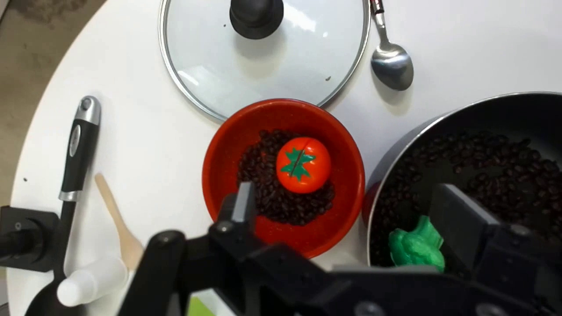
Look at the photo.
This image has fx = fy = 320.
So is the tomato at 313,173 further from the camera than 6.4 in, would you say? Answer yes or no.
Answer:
yes
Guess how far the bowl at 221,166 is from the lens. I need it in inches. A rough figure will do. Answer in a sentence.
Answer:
The bowl at 221,166 appears at a camera distance of 14 in.
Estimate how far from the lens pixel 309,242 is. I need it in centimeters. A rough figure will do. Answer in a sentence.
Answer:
The distance from the camera to pixel 309,242 is 33 cm.
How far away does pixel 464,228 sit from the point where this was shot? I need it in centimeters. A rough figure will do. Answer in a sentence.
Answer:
From the viewpoint of this photo, pixel 464,228 is 13 cm away.
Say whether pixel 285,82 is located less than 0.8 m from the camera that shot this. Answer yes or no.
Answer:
yes
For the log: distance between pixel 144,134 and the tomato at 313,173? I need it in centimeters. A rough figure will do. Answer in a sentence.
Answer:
distance from pixel 144,134 to the tomato at 313,173 is roughly 22 cm
